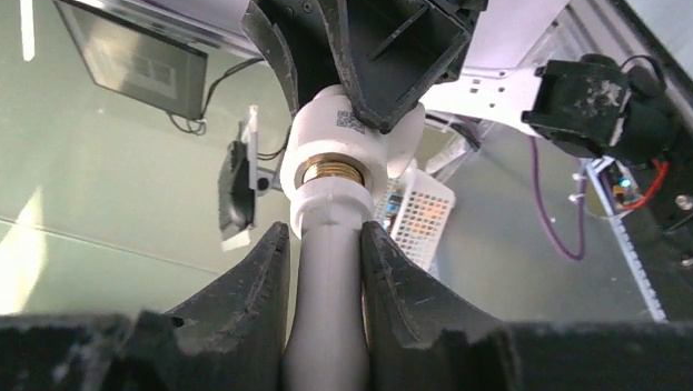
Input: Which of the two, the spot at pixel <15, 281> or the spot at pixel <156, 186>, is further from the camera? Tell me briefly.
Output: The spot at pixel <15, 281> is deeper.
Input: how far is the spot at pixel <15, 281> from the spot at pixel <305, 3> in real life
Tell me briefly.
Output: About 1.860 metres, straight-line.
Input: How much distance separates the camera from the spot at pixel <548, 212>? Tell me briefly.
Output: The depth is 0.632 metres.
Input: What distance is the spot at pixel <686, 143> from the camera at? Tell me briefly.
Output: It's about 0.463 metres away.
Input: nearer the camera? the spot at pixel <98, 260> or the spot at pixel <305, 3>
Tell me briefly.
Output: The spot at pixel <305, 3> is closer.
